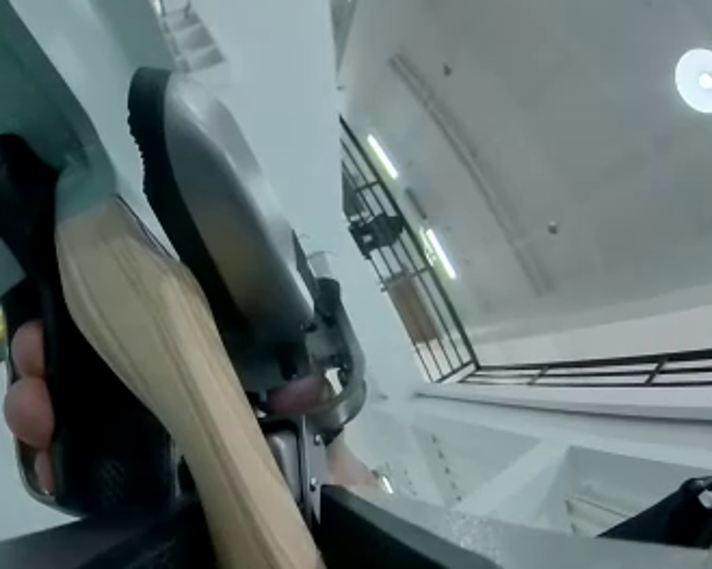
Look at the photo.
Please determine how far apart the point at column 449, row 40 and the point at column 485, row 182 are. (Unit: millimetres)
2492 millimetres
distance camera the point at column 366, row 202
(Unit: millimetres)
4830 millimetres
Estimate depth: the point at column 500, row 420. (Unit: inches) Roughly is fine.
96 inches
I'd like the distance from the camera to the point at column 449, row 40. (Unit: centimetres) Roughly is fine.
494 centimetres
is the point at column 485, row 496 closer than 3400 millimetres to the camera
Yes
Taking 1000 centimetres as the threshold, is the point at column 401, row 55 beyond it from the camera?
No
